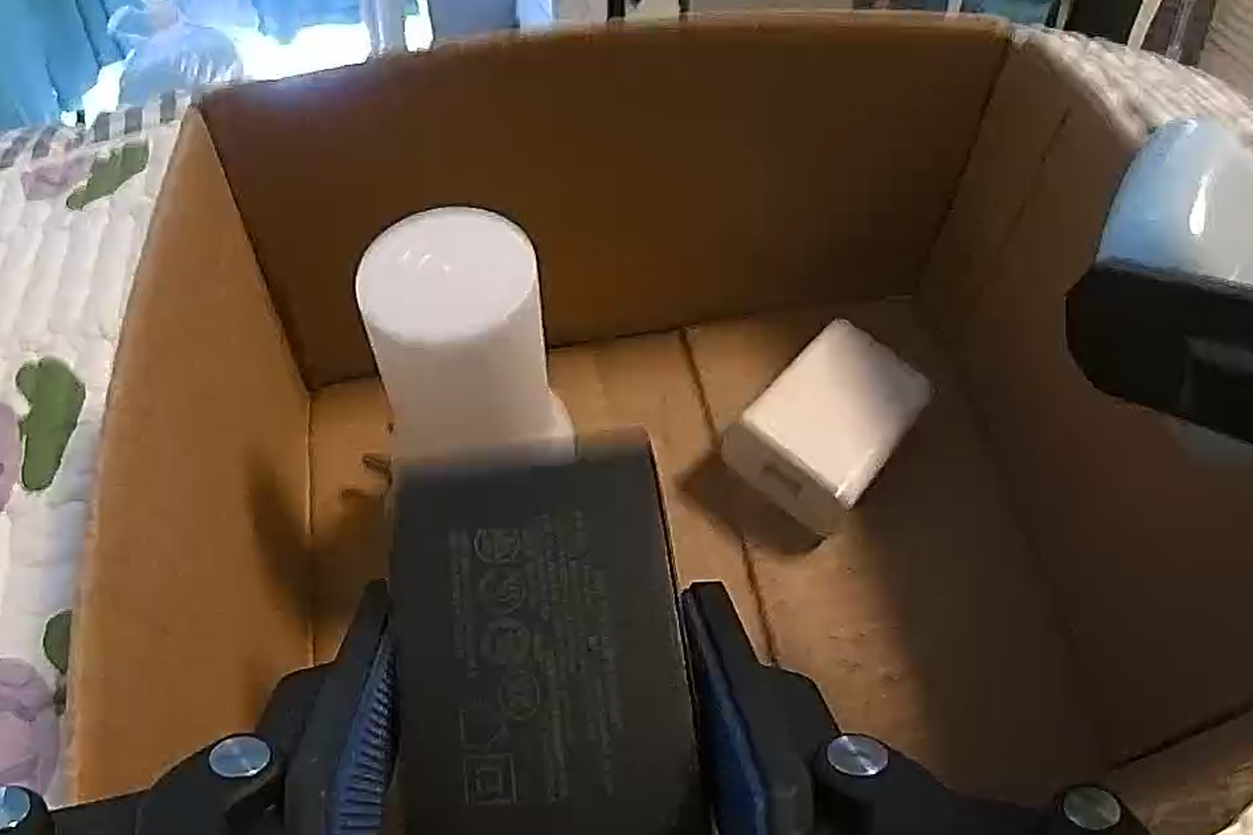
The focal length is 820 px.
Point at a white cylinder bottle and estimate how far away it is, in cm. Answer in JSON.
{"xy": [458, 334], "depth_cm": 13.3}
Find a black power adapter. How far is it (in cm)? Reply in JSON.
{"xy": [544, 671], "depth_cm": 9.4}
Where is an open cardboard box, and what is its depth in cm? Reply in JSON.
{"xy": [627, 115], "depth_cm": 18.8}
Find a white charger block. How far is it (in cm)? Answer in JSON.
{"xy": [826, 426], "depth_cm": 20.5}
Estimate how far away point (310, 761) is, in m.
0.076
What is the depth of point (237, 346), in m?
0.181
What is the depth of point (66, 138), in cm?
33.2
